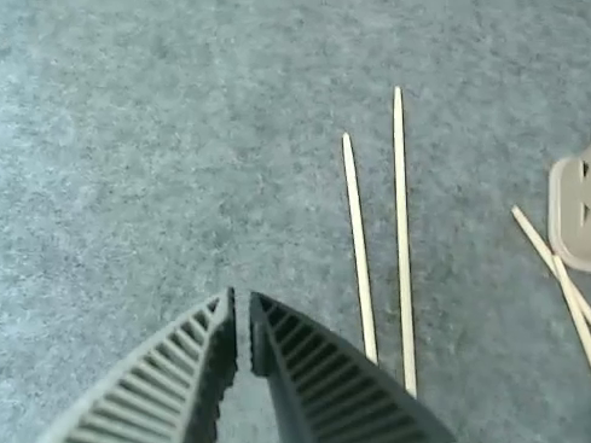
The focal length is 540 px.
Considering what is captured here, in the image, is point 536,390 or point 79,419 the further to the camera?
point 536,390

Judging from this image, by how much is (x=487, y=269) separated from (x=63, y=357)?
239 mm

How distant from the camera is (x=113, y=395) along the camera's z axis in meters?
0.09

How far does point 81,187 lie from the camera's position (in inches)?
11.95

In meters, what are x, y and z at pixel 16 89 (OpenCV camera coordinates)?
(-0.164, -0.077, 0.316)

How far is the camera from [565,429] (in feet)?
0.99

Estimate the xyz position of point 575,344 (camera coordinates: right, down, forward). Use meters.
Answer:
(0.160, 0.070, 0.318)

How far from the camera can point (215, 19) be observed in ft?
1.15

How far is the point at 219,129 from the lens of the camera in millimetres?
325

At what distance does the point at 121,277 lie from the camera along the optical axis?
292 millimetres

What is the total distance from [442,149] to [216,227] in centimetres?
15.0

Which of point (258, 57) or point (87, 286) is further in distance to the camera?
point (258, 57)

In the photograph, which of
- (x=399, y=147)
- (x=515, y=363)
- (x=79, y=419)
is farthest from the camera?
(x=399, y=147)

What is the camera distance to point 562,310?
1.060 feet

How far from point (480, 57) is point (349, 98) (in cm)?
9.8

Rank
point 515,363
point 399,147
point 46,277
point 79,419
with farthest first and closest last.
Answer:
1. point 399,147
2. point 515,363
3. point 46,277
4. point 79,419

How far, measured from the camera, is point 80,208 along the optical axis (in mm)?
300

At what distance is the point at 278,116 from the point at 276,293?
0.11 meters

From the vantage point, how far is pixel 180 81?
0.33m

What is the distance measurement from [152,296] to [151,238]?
1.27 inches

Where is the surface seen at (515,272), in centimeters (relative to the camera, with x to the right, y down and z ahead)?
(12.9, 3.0, 32.6)

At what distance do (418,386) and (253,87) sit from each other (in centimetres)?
20.0
